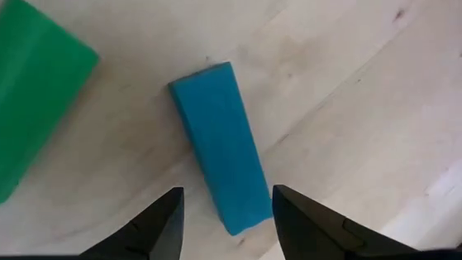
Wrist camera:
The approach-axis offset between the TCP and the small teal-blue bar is 1 centimeter.
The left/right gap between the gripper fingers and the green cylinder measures 7 centimeters left.
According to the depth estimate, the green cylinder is 8 centimeters from the camera.
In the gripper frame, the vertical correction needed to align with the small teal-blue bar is 2 centimeters up.
